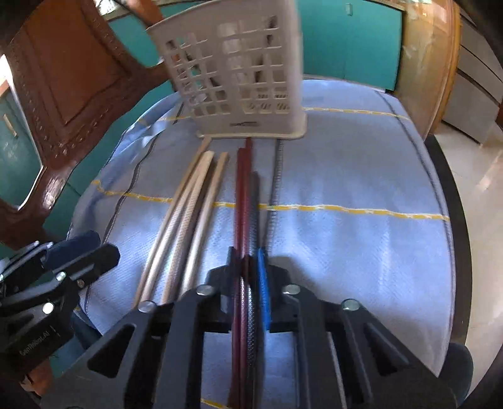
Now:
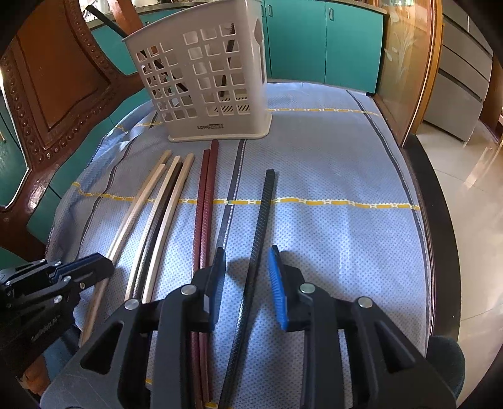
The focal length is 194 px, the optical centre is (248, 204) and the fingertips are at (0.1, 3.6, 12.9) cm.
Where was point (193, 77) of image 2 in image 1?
[228, 71]
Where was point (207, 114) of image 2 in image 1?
[243, 112]
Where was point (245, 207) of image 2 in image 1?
[288, 213]
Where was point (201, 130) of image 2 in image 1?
[234, 127]
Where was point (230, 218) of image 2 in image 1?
[272, 224]
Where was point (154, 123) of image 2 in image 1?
[179, 118]
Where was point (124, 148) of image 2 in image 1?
[147, 144]
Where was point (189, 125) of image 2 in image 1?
[221, 122]
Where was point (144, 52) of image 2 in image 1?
[173, 43]
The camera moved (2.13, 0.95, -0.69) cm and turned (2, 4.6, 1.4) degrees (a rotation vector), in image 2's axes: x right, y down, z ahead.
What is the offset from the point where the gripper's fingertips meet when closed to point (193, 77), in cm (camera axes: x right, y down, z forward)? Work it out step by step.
Match in image 1: (228, 71)
Lens distortion: too large to triangulate
Depth by eye: about 15.5 cm
Right of the camera: about -5.4 cm
Down from the camera: about -12.4 cm
Offset = (right, down, depth) - fingertips = (-5.4, -12.4, 15.5) - (0.1, 3.6, 12.9) = (-5.5, -16.0, 2.6) cm
Is that point where the fingertips would close? no
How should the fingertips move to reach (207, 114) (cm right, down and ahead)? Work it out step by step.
Match in image 1: (243, 112)
Lens distortion: too large to triangulate
Depth by eye: about 19.4 cm
Right of the camera: about -4.5 cm
Down from the camera: about -9.8 cm
Offset = (right, down, depth) - fingertips = (-4.5, -9.8, 19.4) - (0.1, 3.6, 12.9) = (-4.6, -13.4, 6.5) cm
Is that point where the fingertips would close? no
